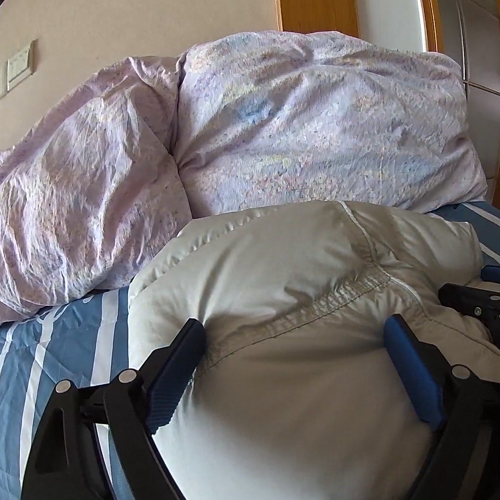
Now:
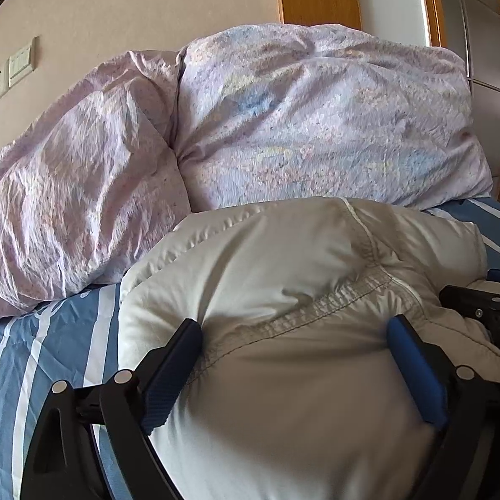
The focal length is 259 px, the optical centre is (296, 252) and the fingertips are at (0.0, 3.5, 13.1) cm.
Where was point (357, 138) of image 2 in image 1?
[354, 146]
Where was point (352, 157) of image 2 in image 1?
[349, 165]
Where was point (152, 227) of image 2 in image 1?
[154, 234]
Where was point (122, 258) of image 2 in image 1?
[124, 264]
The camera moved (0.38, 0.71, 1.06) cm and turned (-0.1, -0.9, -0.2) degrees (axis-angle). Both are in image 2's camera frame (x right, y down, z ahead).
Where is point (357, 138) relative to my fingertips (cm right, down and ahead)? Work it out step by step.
Same point in image 1: (354, 146)
Lens distortion: too large to triangulate
Depth by eye ≈ 30.8 cm
Right of the camera ≈ 8.0 cm
Down from the camera ≈ -15.0 cm
Offset = (right, down, depth) - fingertips = (8.0, -15.0, 30.8) - (0.0, 3.5, 13.1) = (8.0, -18.5, 17.7) cm
Between the fingers? no
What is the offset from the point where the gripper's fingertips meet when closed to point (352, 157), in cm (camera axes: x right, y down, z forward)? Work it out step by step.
Same point in image 1: (349, 165)
Lens distortion: small
With the camera's turn undone = (349, 165) rotated by (0.1, 0.9, 0.2) degrees = (354, 164)
Parallax in y = 164 - 157 = 7 px, too small to triangulate
Depth by eye ≈ 31.8 cm
Right of the camera ≈ 7.3 cm
Down from the camera ≈ -12.4 cm
Offset = (right, down, depth) - fingertips = (7.3, -12.4, 31.8) - (0.0, 3.5, 13.1) = (7.3, -15.9, 18.7) cm
Between the fingers? no
